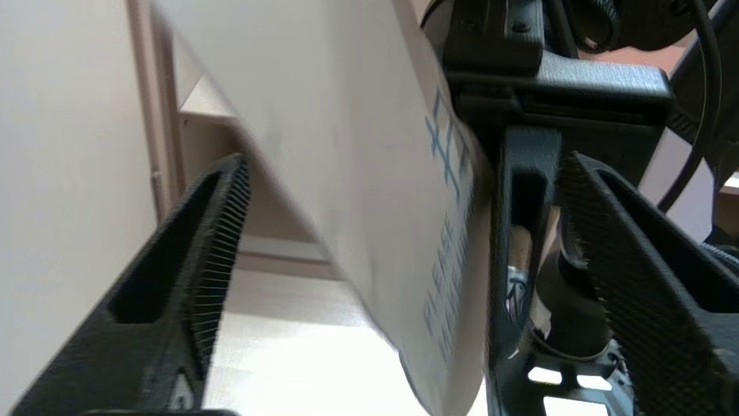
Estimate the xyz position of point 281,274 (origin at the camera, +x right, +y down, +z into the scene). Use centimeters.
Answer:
(-20.9, 15.6, 122.8)

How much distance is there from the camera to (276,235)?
124.1 centimetres

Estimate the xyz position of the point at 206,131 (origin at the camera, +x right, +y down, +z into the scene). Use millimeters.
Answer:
(-323, -152, 1007)

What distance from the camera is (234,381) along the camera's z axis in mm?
1038

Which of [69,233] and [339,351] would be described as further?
[339,351]

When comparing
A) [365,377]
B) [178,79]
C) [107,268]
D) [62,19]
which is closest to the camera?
[62,19]

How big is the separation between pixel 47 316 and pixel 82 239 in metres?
0.106

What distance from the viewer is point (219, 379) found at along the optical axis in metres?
1.030

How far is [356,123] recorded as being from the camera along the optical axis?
0.425 ft

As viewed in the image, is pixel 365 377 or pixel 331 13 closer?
pixel 331 13

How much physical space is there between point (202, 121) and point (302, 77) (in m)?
0.850

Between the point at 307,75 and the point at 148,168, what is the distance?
824mm

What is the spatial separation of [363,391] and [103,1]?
843mm

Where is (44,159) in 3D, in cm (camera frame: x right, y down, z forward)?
(-32.3, -4.8, 50.3)

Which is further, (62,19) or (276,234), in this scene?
(276,234)

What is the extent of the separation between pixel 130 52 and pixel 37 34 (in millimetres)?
257

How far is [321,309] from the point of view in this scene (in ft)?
3.920

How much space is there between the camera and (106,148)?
660 mm

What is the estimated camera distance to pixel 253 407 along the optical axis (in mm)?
1007

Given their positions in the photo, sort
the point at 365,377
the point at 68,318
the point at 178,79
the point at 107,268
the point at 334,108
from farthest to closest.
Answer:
the point at 365,377, the point at 178,79, the point at 107,268, the point at 68,318, the point at 334,108

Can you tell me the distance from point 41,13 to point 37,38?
2.4 cm

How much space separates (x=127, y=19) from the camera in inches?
26.70

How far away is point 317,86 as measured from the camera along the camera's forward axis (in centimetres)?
11.9
